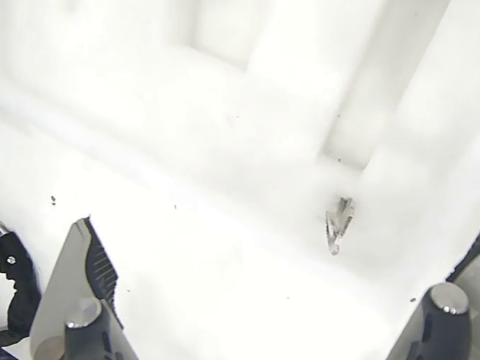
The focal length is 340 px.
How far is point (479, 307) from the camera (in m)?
0.081
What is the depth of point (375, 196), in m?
0.162
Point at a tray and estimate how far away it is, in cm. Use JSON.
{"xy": [119, 122], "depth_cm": 19.7}
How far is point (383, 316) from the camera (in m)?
0.221
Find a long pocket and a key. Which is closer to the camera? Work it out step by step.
Long pocket: pixel (396, 50), depth ≈ 14.0 cm
Key: pixel (338, 222), depth ≈ 17.2 cm
Compare the depths: 14.0 < 17.2
Closer: long pocket
